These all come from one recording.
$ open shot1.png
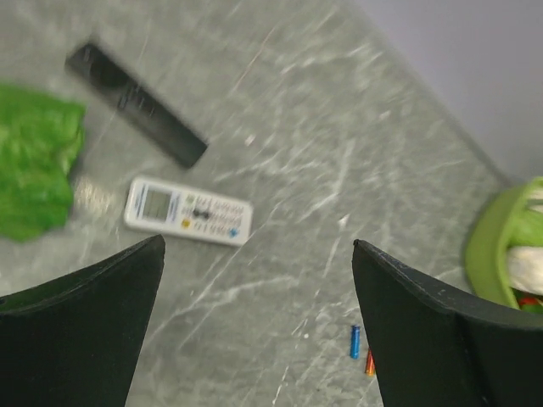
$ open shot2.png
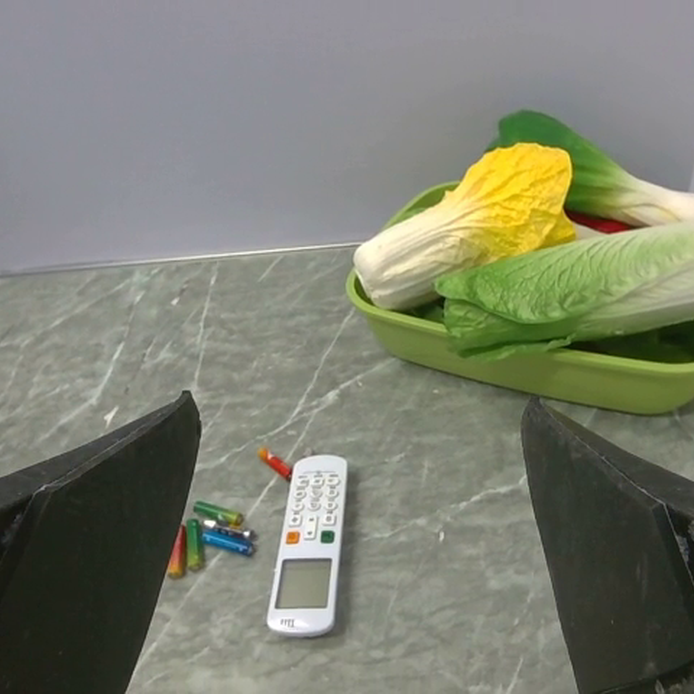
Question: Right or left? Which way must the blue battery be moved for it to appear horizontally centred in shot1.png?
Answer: Left.

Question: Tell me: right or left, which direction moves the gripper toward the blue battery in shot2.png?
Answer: Left.

